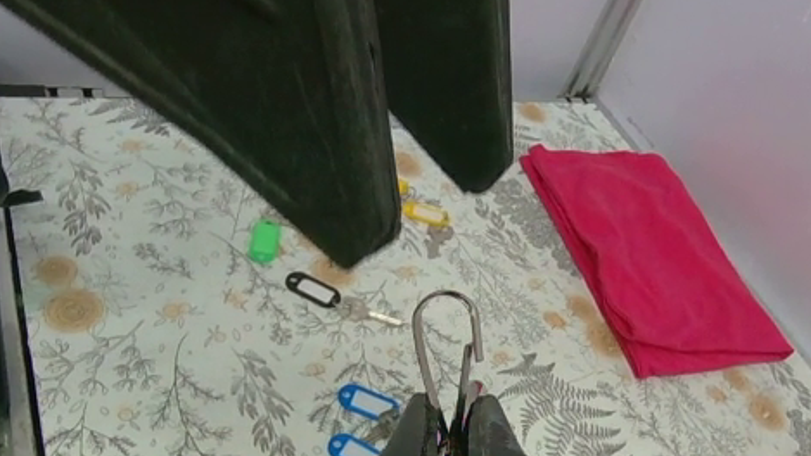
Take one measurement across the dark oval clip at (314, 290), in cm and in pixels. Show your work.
True size ≈ 5.0 cm
Endpoints: (287, 277), (339, 303)
Apparent size = √((339 - 287)² + (303 - 277)²) = 58 px
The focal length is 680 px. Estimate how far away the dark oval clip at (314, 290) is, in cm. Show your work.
Distance from the camera = focal length × true size / apparent size = 680 × 5.0 / 58 = 58.6 cm
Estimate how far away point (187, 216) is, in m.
0.574
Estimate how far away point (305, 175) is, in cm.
9.9
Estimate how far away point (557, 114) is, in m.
0.883
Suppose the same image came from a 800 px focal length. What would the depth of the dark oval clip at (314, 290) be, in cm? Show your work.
Distance from the camera = focal length × true size / apparent size = 800 × 5.0 / 58 = 69.0 cm
